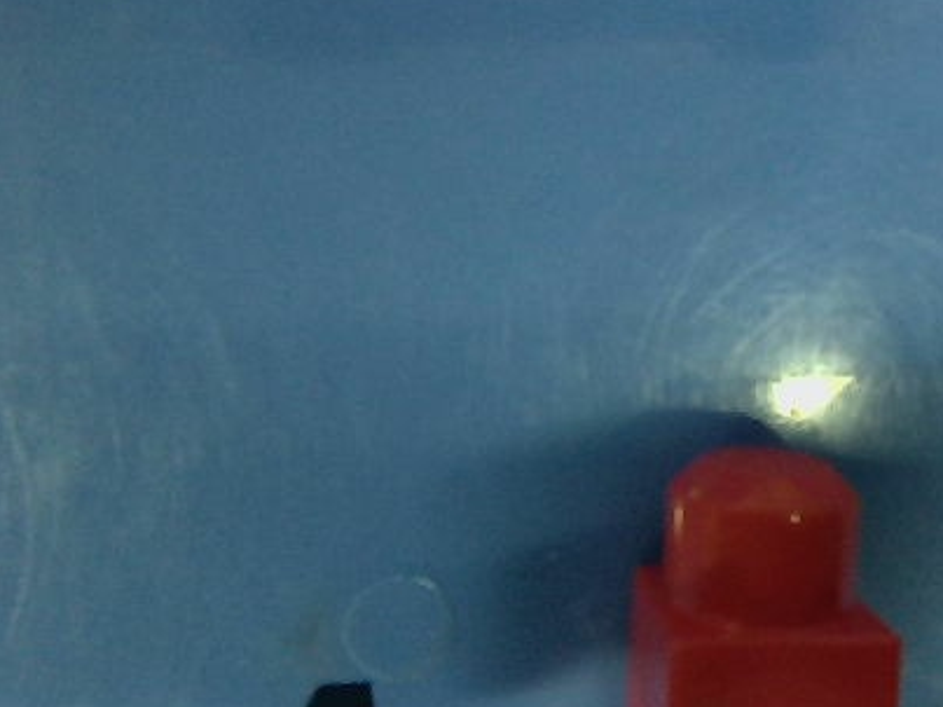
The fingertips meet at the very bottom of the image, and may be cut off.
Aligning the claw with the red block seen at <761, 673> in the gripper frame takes 0.01 m to the right and 0.01 m up.
